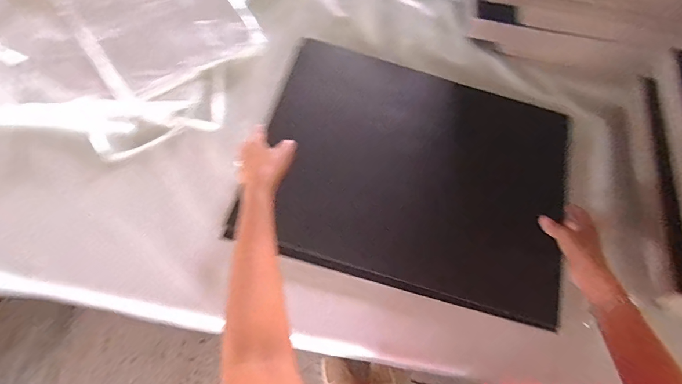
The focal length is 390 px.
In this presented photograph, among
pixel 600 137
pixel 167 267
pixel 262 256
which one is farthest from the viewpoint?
pixel 600 137

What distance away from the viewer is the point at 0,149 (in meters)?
0.555

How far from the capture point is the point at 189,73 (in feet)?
2.098

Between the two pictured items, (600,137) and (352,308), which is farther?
(600,137)

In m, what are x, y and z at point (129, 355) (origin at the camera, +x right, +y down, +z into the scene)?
(-0.642, 0.496, 1.184)

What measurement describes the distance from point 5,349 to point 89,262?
0.941 meters

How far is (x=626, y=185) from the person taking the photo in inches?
25.00

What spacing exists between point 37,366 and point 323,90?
119.0 centimetres

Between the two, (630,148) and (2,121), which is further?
(630,148)

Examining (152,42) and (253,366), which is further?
(152,42)

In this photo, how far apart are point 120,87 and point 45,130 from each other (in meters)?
0.121

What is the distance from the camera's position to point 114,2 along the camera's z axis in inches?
25.07

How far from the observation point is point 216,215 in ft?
1.923

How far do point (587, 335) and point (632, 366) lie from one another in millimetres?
101

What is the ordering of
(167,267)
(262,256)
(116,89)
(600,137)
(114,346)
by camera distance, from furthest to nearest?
1. (114,346)
2. (600,137)
3. (116,89)
4. (167,267)
5. (262,256)

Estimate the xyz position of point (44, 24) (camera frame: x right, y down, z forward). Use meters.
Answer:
(-0.469, -0.264, 0.618)

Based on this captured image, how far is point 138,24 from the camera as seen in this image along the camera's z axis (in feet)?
2.080

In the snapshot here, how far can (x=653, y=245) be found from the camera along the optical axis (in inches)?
23.10

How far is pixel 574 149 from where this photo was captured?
67.0 cm

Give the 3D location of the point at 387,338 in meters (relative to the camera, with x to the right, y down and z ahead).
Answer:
(0.064, 0.202, 0.541)

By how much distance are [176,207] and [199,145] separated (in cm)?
10.3

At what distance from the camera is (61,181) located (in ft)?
1.850

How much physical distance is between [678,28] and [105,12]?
93.4 centimetres
